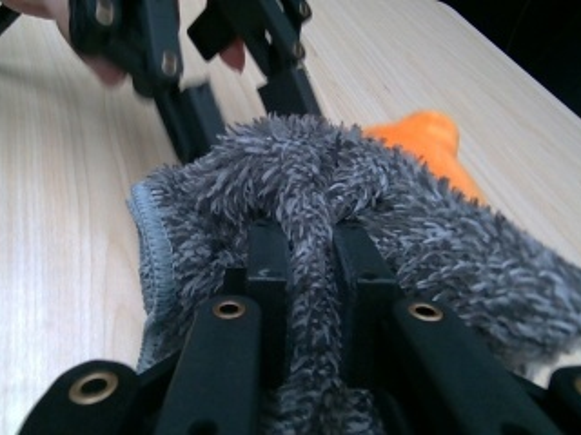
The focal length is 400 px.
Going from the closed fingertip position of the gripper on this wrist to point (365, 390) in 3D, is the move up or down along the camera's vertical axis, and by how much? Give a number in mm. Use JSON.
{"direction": "down", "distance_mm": 28}

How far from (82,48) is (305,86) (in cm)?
9.1

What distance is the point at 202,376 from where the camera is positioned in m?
0.053

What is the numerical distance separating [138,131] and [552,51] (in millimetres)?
1457

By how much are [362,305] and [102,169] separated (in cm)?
21.1

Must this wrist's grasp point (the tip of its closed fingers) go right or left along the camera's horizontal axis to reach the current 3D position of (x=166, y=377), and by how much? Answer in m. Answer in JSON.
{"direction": "left", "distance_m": 0.022}

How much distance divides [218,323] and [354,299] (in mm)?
25

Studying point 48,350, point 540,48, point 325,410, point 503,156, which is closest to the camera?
point 325,410

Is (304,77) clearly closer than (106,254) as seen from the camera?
Yes

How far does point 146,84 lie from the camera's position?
12.1cm

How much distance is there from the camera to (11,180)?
21.1cm

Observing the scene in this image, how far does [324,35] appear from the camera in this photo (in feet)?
1.431

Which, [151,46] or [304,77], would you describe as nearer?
[151,46]

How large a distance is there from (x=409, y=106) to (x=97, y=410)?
391mm

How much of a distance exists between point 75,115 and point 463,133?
338mm

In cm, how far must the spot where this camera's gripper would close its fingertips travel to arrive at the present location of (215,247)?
2.7

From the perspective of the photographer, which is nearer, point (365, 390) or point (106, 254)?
point (365, 390)

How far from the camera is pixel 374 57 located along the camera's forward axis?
43.7 cm

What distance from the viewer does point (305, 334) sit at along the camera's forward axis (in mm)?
80

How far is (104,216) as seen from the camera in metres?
0.215

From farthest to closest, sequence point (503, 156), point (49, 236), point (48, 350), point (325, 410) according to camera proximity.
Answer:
1. point (503, 156)
2. point (49, 236)
3. point (48, 350)
4. point (325, 410)

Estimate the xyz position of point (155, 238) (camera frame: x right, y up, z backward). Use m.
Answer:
(-0.032, -0.005, -0.090)

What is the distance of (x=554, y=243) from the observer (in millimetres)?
320

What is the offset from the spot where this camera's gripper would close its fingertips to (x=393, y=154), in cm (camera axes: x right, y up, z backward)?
(2.8, 2.4, -0.2)

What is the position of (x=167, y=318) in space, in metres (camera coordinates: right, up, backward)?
(-0.028, -0.023, -0.089)

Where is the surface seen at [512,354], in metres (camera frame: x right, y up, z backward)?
(0.047, -0.029, -0.087)

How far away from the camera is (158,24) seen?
11.6cm
